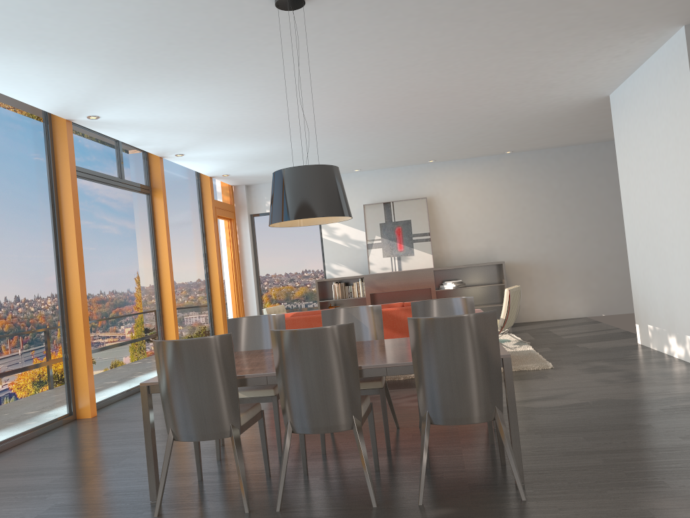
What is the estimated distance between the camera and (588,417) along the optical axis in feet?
14.5

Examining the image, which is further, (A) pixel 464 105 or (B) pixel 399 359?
(A) pixel 464 105

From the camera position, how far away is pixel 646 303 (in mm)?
7039

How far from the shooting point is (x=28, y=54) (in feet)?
15.0

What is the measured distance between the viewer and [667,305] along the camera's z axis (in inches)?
253

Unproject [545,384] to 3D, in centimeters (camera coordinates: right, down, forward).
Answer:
(190, 124, 565)

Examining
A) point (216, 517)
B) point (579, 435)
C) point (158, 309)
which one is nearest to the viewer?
point (216, 517)

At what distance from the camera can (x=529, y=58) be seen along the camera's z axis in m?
5.84

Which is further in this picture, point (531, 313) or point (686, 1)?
point (531, 313)

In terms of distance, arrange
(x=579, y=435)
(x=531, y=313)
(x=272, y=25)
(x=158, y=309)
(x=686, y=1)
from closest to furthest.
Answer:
(x=579, y=435)
(x=272, y=25)
(x=686, y=1)
(x=158, y=309)
(x=531, y=313)

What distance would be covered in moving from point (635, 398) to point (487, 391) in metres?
2.35

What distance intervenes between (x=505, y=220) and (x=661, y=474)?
824 centimetres

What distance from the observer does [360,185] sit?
11524 mm

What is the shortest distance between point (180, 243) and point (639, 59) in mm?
6759

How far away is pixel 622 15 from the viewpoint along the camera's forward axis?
500 centimetres

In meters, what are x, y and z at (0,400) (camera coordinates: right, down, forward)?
(-3.02, 1.29, 5.24)

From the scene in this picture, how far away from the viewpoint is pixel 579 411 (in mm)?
4612

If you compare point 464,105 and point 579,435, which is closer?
point 579,435

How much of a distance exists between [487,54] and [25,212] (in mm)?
4692

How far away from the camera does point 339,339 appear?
3209 mm

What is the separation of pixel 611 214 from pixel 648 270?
433cm

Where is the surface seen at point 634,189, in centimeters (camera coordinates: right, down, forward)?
(342, -75, 705)

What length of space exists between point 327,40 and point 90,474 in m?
3.76
